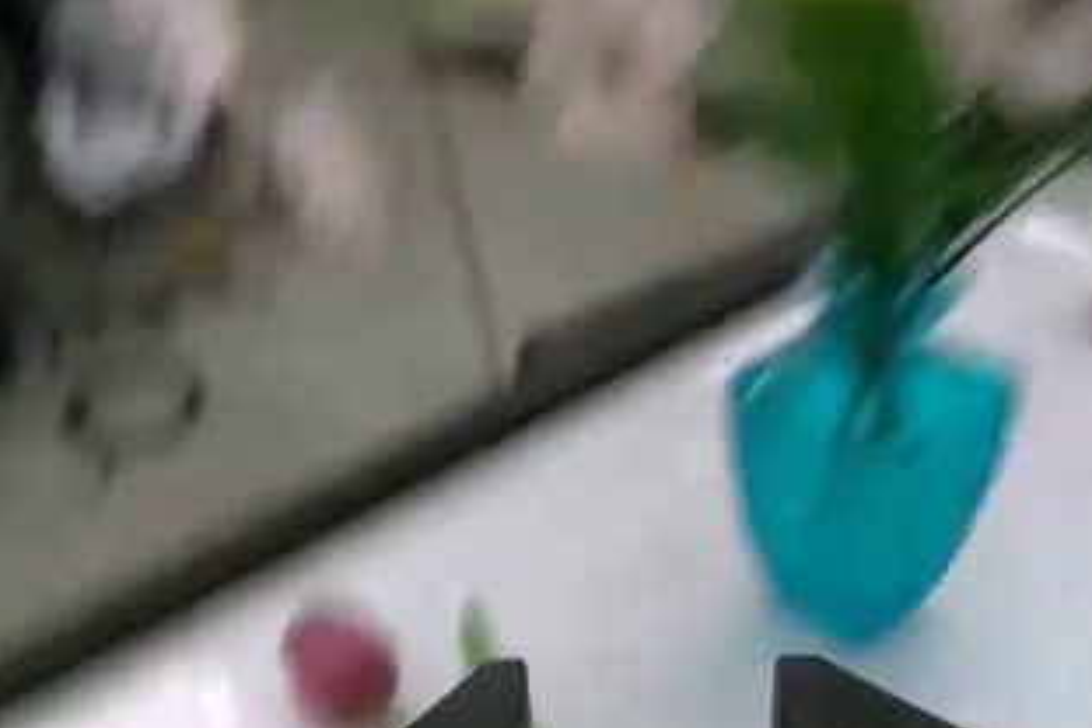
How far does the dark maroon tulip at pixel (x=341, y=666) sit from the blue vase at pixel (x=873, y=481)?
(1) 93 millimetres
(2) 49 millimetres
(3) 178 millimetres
(3)

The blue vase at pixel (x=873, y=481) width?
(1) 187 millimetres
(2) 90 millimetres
(2)

